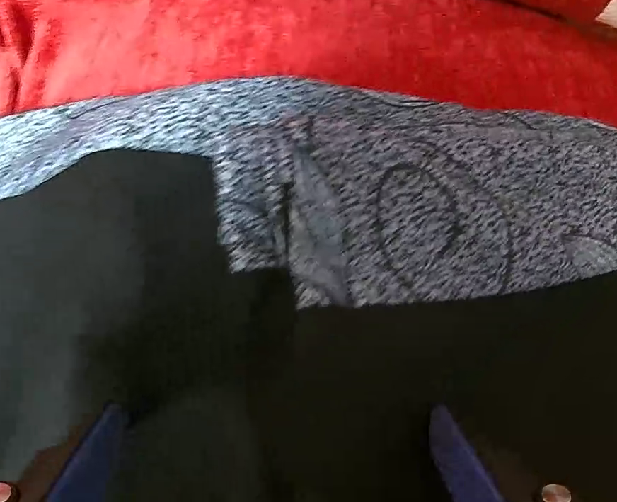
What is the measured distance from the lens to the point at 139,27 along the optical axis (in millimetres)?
200

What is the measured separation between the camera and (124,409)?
108 mm

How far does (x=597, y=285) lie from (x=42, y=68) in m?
0.289

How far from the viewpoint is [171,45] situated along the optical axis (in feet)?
0.640

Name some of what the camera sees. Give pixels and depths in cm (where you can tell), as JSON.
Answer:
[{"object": "dark pants", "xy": [3, 355], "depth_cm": 13.3}, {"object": "blue-grey patterned band", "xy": [414, 199]}]

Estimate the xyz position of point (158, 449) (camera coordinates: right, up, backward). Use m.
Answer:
(-0.039, -0.053, -0.103)

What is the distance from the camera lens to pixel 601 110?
0.634 feet

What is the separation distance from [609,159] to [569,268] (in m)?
0.058

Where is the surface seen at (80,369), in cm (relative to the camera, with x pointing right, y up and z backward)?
(-7.4, -3.8, -12.5)

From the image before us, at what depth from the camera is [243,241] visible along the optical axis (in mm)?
131

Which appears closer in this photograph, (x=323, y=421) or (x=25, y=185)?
(x=323, y=421)

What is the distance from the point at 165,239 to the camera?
0.132m

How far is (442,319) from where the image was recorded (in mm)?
120

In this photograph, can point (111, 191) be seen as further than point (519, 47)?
No

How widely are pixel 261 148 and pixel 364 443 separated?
9.3cm

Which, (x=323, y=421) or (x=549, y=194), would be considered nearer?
(x=323, y=421)

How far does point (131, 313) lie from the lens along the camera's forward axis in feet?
0.416

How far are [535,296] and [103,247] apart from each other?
14.1 centimetres
